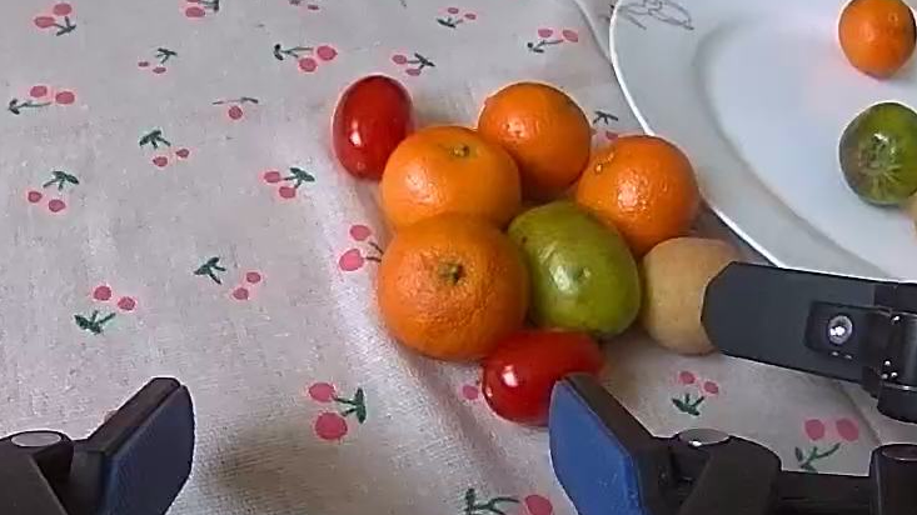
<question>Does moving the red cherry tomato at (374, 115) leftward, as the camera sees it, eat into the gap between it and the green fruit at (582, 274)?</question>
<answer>no</answer>
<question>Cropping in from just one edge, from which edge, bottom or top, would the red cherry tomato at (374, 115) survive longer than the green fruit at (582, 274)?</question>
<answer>bottom</answer>
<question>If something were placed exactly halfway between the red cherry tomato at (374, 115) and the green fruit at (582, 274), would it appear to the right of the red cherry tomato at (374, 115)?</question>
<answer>yes</answer>
